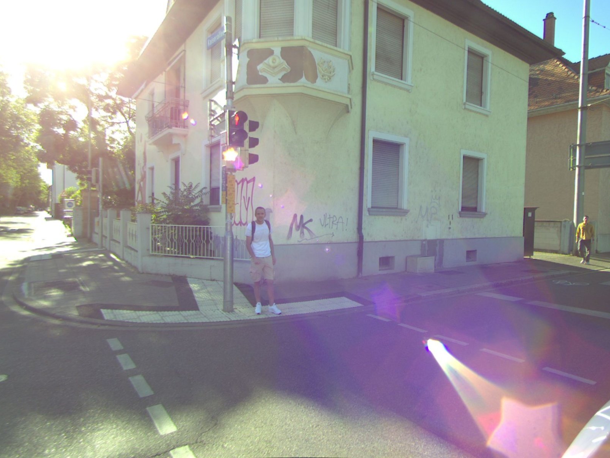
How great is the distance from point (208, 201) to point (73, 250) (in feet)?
22.0

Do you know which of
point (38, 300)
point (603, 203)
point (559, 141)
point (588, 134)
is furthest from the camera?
point (559, 141)

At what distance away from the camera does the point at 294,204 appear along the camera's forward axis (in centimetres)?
835

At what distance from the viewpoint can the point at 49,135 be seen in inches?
775

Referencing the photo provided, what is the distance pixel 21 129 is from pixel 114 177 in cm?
3043

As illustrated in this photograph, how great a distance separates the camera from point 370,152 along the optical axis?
31.4ft

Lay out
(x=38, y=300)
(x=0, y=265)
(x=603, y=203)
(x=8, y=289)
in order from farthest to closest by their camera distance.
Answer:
(x=603, y=203), (x=0, y=265), (x=8, y=289), (x=38, y=300)

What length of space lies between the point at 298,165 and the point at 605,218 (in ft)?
60.5

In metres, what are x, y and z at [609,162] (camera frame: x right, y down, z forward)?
(12.88, -2.72, 15.96)

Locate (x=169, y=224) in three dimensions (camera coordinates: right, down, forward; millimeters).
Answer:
(-3371, -95, 9434)

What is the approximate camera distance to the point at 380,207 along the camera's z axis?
974 centimetres

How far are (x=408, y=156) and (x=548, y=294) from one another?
4.62 m

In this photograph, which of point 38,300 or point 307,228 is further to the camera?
point 307,228

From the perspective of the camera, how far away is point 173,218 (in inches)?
414

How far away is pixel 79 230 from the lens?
71.1 ft

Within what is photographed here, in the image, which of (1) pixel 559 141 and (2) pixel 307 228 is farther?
(1) pixel 559 141

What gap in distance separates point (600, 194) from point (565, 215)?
1.77 m

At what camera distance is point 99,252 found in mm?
13015

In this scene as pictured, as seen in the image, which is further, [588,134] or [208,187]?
[588,134]

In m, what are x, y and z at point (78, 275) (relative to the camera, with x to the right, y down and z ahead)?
(-5.24, 1.03, 8.75)

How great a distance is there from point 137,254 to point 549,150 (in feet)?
69.5

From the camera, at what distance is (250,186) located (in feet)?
29.4

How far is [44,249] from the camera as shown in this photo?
15434mm
